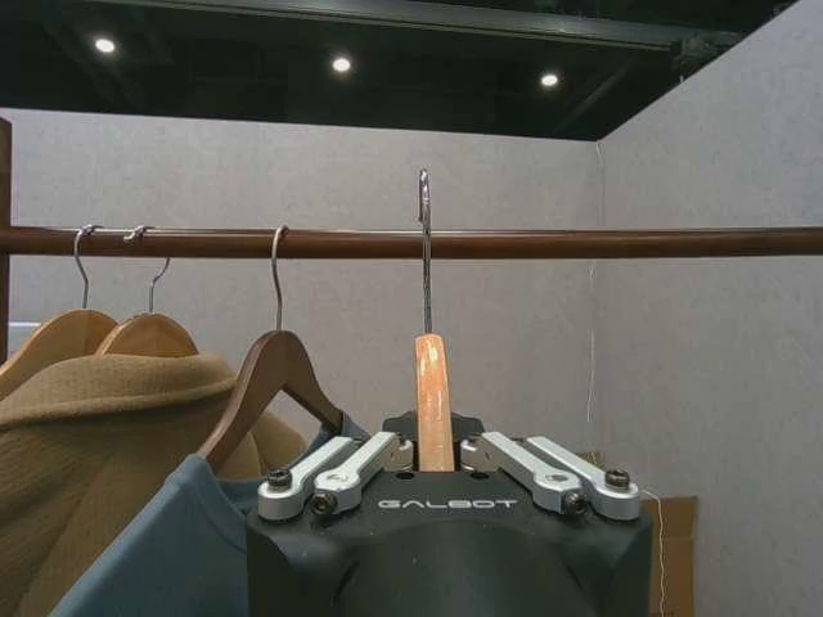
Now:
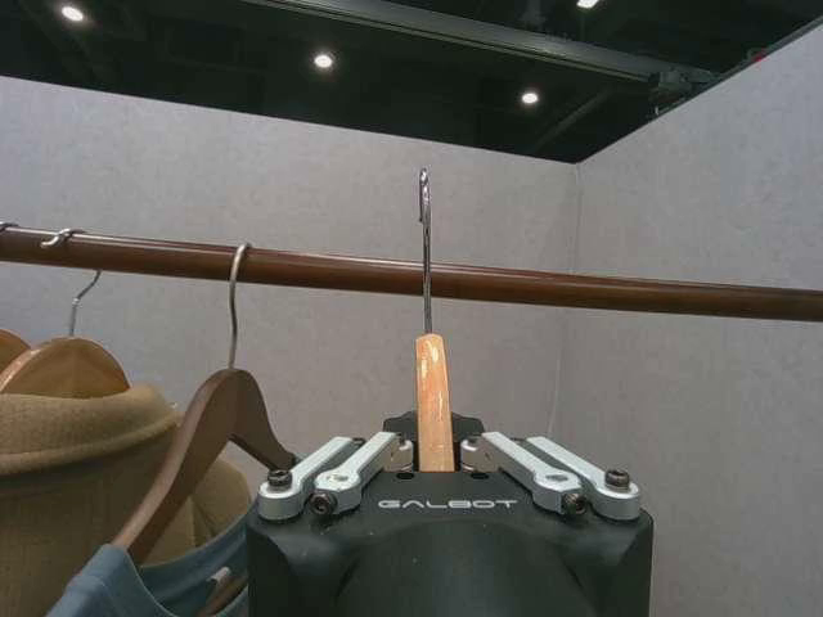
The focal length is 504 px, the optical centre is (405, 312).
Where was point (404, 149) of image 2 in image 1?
[425, 143]
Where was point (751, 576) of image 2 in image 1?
[799, 535]
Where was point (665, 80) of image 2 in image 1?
[688, 47]
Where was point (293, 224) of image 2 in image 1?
[324, 224]
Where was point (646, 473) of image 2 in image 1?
[687, 443]
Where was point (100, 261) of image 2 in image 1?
[168, 250]
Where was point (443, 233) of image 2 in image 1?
[468, 221]
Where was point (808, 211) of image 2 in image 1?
out of view
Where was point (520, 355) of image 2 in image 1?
[553, 335]
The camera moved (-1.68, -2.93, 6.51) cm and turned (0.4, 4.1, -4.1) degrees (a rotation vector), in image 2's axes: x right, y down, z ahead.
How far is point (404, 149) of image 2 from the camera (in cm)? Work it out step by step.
Match in image 1: (425, 143)
Lens distortion: small
With the camera's turn undone = (425, 143) rotated by (-0.4, -4.1, 4.1) degrees = (401, 148)
Disparity in x = 401 − 404 = -3 px, too small to triangulate
Estimated depth ≈ 219.4 cm
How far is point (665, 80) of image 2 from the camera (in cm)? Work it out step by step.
Match in image 1: (688, 47)
Lens distortion: small
With the camera's turn undone = (688, 47) rotated by (-0.4, -4.1, 4.1) degrees = (659, 80)
Disparity in x = 659 − 665 = -6 px, too small to triangulate
Estimated depth ≈ 359.5 cm
